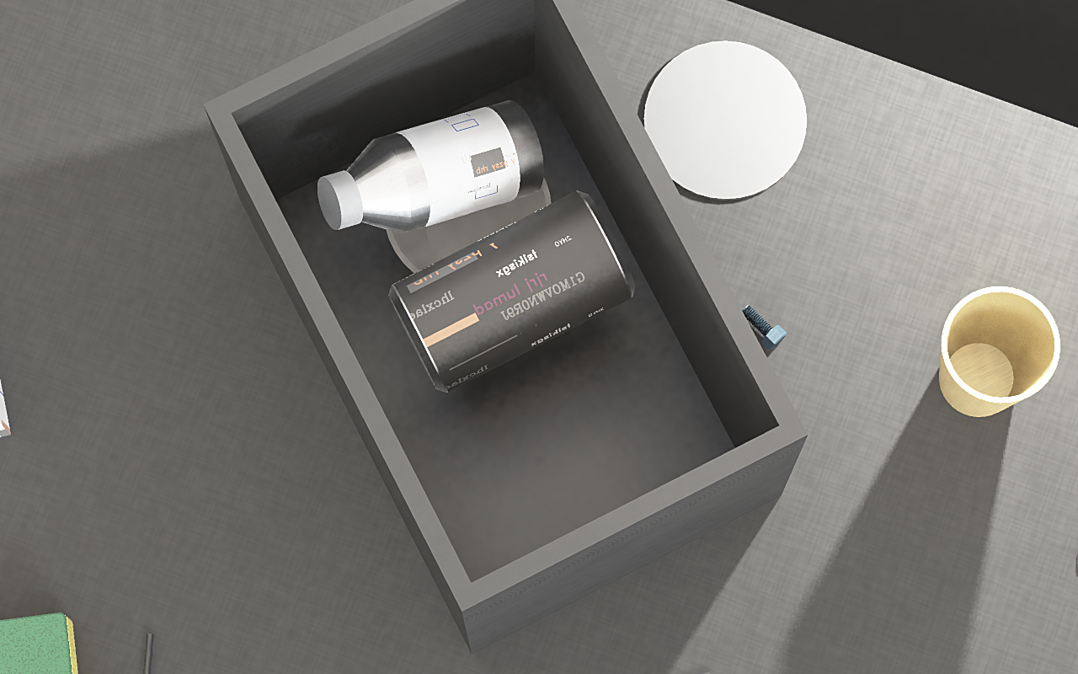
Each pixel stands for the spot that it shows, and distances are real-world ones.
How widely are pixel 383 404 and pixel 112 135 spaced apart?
228 mm

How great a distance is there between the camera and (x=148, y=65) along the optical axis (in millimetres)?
2083

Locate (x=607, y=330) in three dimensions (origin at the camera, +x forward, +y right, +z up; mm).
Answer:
(2048, 40, 4)

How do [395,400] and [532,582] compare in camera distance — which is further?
[395,400]

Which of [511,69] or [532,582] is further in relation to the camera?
[511,69]

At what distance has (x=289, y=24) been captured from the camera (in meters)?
2.09

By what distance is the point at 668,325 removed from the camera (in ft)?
6.72

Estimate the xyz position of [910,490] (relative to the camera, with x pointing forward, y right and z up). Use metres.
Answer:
(2.033, 0.214, -0.089)

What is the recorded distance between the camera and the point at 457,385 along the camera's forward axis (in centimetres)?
191.9

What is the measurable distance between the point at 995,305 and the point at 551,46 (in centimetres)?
28.7

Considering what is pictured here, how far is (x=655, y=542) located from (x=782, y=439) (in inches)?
5.86

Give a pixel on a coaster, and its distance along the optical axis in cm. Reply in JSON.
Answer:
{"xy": [726, 120], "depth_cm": 207.1}

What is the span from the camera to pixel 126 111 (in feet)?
6.82

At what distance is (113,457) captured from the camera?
80.27 inches

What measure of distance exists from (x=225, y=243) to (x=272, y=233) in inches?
9.01

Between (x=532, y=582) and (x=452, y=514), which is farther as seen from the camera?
(x=452, y=514)

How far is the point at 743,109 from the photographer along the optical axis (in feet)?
6.80

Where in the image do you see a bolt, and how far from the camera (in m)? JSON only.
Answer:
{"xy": [765, 328], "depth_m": 2.042}

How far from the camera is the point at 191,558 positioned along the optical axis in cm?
202.7
